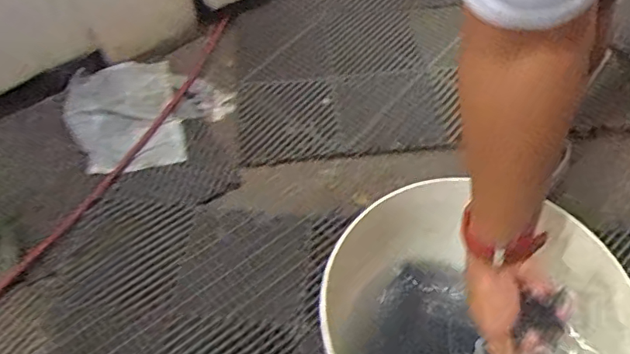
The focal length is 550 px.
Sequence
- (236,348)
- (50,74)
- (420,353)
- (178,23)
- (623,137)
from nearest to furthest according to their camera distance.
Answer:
(420,353) → (236,348) → (623,137) → (50,74) → (178,23)

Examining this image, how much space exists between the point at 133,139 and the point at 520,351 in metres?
0.77

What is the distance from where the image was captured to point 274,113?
1.11 m

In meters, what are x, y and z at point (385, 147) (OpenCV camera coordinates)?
(0.135, -0.056, 1.049)

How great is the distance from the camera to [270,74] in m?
1.16

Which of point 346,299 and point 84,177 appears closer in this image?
point 346,299

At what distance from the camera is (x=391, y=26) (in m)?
1.24

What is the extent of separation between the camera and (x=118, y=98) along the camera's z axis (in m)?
1.11

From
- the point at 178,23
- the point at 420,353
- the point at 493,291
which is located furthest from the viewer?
the point at 178,23

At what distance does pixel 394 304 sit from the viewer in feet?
2.39

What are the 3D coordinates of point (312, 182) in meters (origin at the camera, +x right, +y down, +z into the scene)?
(-0.005, 0.009, 1.010)

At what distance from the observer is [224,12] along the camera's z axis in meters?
1.19

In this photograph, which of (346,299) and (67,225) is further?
(67,225)

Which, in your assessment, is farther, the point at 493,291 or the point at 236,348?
the point at 236,348

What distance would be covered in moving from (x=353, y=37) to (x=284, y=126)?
29.0 cm

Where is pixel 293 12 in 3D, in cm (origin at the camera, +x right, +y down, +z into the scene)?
(-4.8, -37.0, 122.4)

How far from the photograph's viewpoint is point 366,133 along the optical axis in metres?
1.07

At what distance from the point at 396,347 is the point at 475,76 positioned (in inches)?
16.35

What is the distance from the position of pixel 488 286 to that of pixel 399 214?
0.686 feet

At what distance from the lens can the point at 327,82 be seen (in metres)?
1.14

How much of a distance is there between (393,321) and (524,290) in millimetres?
213

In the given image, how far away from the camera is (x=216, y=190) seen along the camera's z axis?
100.2 centimetres

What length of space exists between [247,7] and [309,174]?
42.8 centimetres
